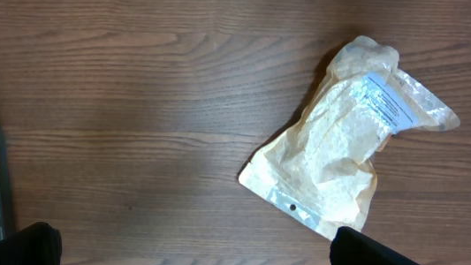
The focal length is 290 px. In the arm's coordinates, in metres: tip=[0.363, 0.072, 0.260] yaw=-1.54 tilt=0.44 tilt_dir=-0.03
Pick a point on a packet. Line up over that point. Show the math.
Packet: pixel (308, 172)
Spot straight below the gripper: (185, 161)
Gap right in the image: about 0.142 m
Gap up in the image: about -0.007 m
Image right, in the arm's axes = (cos(yaw), sin(yaw)) = (cos(-1.54), sin(-1.54)) = (0.031, -1.000)
Image up, in the arm's axes = (-sin(yaw), cos(yaw)) = (1.000, 0.031)
Move = gap right * image right + gap up * image up = 0.142 * (0.031, -1.000) + (-0.007) * (1.000, 0.031) = (-0.003, -0.142) m
New position = tip + move = (0.363, 0.072) + (-0.003, -0.142) = (0.360, -0.070) m
Distance to move = sqrt((-0.003)^2 + (-0.142)^2) = 0.142 m
Lined up before the move (within 0.02 m)? 0.142 >= 0.02, so no
